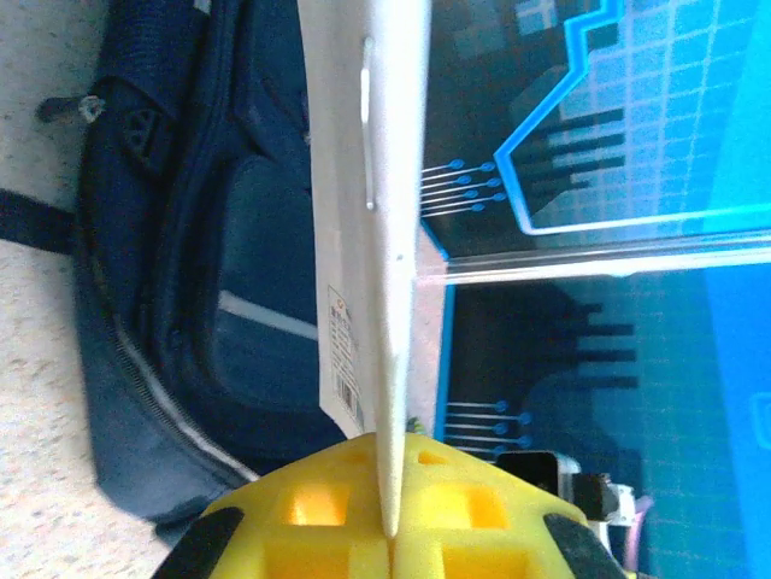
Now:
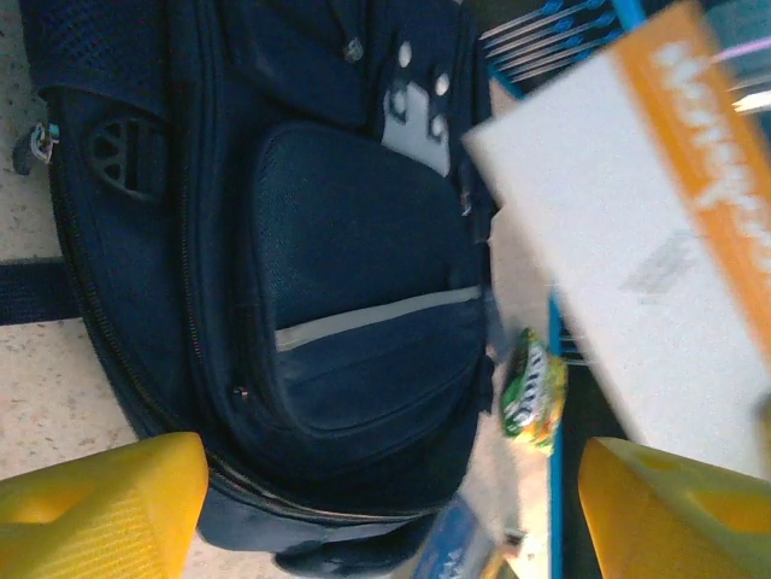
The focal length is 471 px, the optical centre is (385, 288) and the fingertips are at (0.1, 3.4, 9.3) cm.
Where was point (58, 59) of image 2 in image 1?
[126, 61]
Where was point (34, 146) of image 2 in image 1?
[84, 108]
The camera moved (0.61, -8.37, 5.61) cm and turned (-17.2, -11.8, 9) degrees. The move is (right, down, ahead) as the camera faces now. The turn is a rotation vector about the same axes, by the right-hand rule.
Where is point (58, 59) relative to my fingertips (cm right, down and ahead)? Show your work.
Match in image 1: (126, 61)
Lens distortion: small
With the camera's turn undone = (126, 61) rotated by (17.2, 11.8, -9) degrees = (159, -66)
Shift in y = -66 - 59 = -125 px
Pixels from centre = -66 - 288 = -354 px
Depth = (focal length · move down - pixels from centre · move ahead) / shift = (471 · (-8.37) - (-354) · 5.61) / (-125) = (-3942.27 - (-1985.94)) / (-125) = -1956.33 / (-125) = 15.7 cm
Right of the camera ≈ -11.1 cm
Down from the camera ≈ -7.7 cm
From the fingertips = (right, down, depth) - fingertips = (-11.1, -7.7, 15.7) - (0.1, 3.4, 9.3) = (-11.2, -11.1, 6.4) cm
Between the fingers? no
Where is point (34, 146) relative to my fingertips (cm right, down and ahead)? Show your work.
Match in image 1: (84, 108)
Lens distortion: small
With the camera's turn undone = (84, 108) rotated by (17.2, 11.8, -9) degrees = (138, 2)
Shift in y = 2 - 146 = -144 px
Pixels from centre = 2 - 288 = -286 px
Depth = (focal length · move down - pixels from centre · move ahead) / shift = (471 · (-8.37) - (-286) · 5.61) / (-144) = (-3942.27 - (-1604.46)) / (-144) = -2337.81 / (-144) = 16.2 cm
Right of the camera ≈ -12.3 cm
Down from the camera ≈ -5.0 cm
From the fingertips = (right, down, depth) - fingertips = (-12.3, -5.0, 16.2) - (0.1, 3.4, 9.3) = (-12.4, -8.4, 6.9) cm
Between the fingers? no
